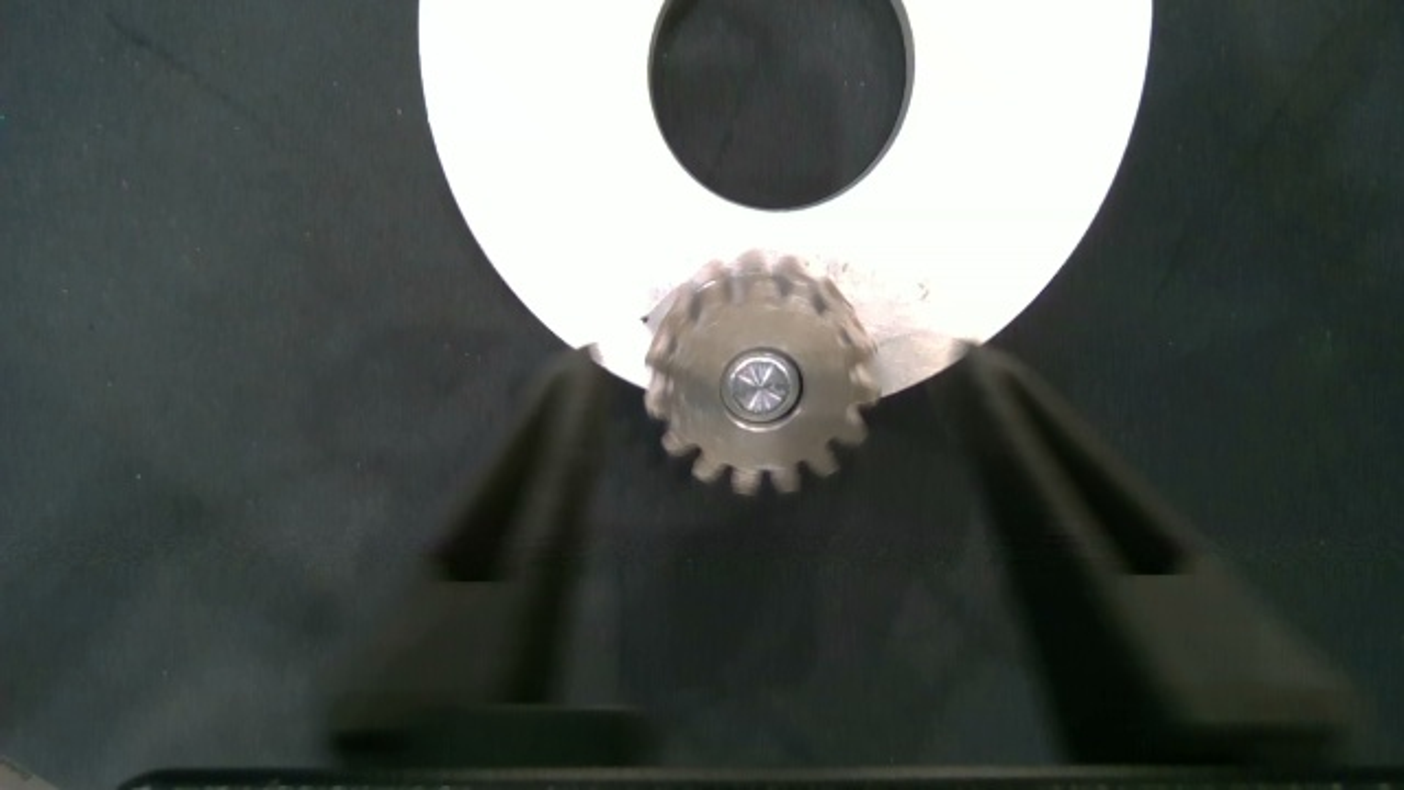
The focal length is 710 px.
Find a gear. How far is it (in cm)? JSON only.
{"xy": [762, 385], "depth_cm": 11.8}
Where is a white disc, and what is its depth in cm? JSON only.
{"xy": [944, 242], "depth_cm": 14.5}
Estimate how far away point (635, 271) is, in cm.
14.6
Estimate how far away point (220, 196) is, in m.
0.153
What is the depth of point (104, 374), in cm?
16.8
